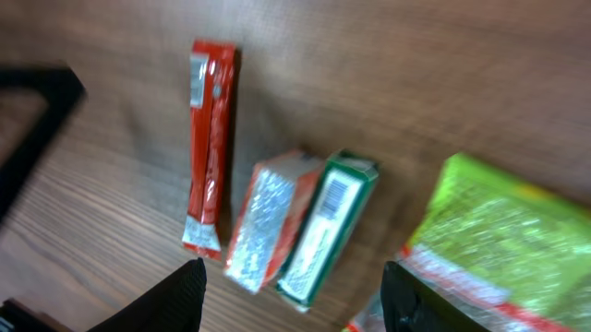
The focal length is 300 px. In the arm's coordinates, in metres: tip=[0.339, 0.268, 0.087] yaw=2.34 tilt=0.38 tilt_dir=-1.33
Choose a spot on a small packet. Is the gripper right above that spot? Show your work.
Small packet: at (286, 175)
Where the gripper would land: (333, 205)
Error right in the image ~ -0.021 m
Error up in the image ~ 0.017 m
Image right, in the arm's axes = (cos(yaw), sin(yaw)) = (cos(2.34), sin(2.34)) = (-0.696, 0.718)
Image up, in the arm's axes = (-sin(yaw), cos(yaw)) = (-0.718, -0.696)
Move = error right * image right + error up * image up = -0.021 * (-0.696, 0.718) + 0.017 * (-0.718, -0.696) = (0.002, -0.027) m
Target = tip + move = (0.339, 0.268) + (0.002, -0.027) = (0.341, 0.241) m
Distance to move = sqrt(0.002**2 + (-0.027)**2) = 0.027 m
Lined up (within 0.02 m)? 0.027 >= 0.02, so no
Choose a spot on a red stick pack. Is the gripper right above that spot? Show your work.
Red stick pack: at (212, 55)
Where the gripper would land: (333, 205)
Error right in the image ~ -0.088 m
Error up in the image ~ 0.079 m
Image right, in the arm's axes = (cos(yaw), sin(yaw)) = (cos(2.34), sin(2.34)) = (-0.696, 0.718)
Image up, in the arm's axes = (-sin(yaw), cos(yaw)) = (-0.718, -0.696)
Move = error right * image right + error up * image up = -0.088 * (-0.696, 0.718) + 0.079 * (-0.718, -0.696) = (0.005, -0.118) m
Target = tip + move = (0.339, 0.268) + (0.005, -0.118) = (0.344, 0.150) m
Distance to move = sqrt(0.005**2 + (-0.118)**2) = 0.118 m
Lined up (within 0.02 m)? 0.118 >= 0.02, so no
